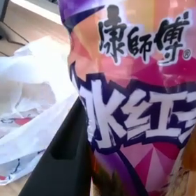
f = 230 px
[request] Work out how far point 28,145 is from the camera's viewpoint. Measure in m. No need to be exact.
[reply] 0.34 m
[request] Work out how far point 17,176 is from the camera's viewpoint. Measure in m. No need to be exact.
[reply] 0.32 m
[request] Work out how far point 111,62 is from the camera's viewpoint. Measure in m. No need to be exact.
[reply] 0.06 m
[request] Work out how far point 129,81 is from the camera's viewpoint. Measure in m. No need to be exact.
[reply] 0.07 m
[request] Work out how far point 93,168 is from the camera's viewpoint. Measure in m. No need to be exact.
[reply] 0.09 m
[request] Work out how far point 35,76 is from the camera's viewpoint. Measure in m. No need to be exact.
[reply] 0.53 m
